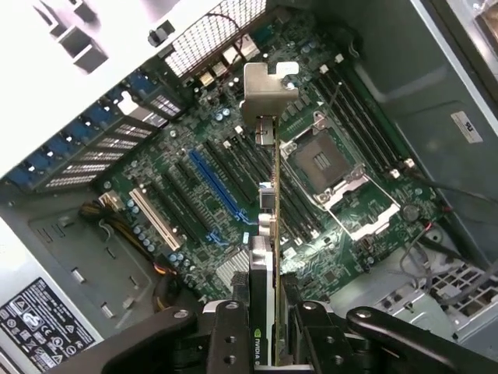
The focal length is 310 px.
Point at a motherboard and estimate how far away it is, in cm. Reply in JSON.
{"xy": [187, 187], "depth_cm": 36.3}
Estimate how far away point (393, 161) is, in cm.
35.6
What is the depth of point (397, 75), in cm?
29.0
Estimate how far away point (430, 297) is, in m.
0.295
